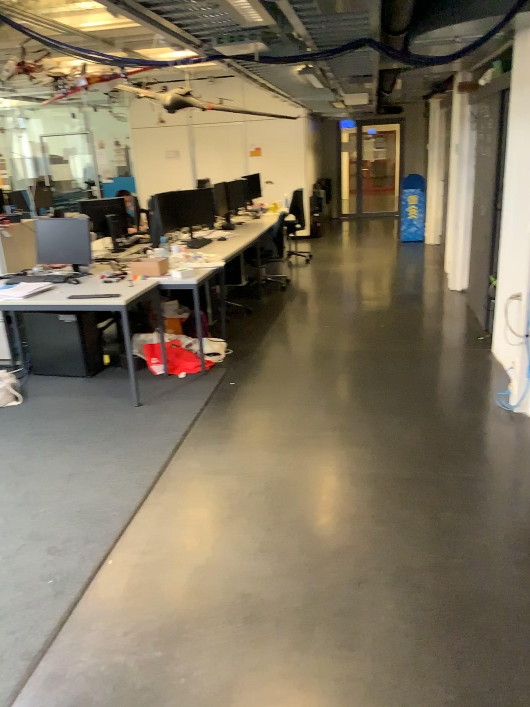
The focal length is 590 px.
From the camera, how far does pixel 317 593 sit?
7.12 ft

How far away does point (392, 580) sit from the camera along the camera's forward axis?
221cm

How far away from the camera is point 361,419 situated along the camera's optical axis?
3.51 metres

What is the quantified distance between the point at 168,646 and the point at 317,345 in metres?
3.15

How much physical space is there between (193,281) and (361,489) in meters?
2.14

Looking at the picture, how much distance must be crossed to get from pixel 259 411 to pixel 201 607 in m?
1.67

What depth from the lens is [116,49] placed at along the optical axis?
412 cm

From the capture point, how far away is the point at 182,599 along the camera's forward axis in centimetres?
218

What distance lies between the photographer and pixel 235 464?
3.11 metres

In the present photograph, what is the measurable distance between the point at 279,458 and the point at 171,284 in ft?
5.47

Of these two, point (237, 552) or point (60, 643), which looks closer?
point (60, 643)

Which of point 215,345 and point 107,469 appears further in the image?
point 215,345

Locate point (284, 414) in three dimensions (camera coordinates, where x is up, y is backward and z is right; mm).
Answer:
(-425, -3648, 127)

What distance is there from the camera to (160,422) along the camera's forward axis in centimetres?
364

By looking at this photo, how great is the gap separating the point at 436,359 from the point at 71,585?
3072 millimetres

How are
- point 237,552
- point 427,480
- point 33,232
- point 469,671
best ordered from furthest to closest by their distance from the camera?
point 33,232
point 427,480
point 237,552
point 469,671

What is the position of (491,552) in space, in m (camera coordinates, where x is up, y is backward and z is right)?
(-0.81, -2.32, 0.90)

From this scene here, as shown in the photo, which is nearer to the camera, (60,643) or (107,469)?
(60,643)

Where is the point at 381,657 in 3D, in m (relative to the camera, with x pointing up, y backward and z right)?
(-1.00, -1.88, 0.38)

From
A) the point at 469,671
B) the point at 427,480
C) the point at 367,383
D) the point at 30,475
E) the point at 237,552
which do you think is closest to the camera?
the point at 469,671

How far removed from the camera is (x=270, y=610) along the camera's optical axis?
2105mm

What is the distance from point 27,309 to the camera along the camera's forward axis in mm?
3939

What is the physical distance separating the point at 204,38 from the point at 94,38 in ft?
3.75
